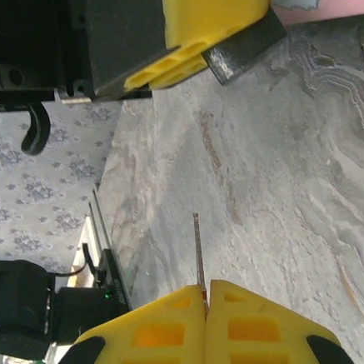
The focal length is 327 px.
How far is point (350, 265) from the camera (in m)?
0.139
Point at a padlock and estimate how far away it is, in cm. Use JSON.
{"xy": [244, 51], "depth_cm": 12.2}
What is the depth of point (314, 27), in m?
0.186
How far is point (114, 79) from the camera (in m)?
0.119
